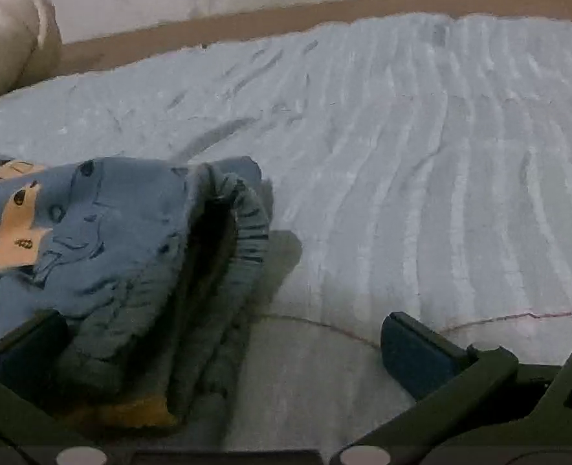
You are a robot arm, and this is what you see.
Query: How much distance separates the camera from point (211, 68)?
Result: 50.2 cm
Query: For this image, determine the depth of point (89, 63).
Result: 108.0 cm
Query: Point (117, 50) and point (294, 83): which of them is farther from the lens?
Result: point (117, 50)
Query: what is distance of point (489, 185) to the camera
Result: 20.9 cm
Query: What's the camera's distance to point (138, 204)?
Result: 18.1 cm
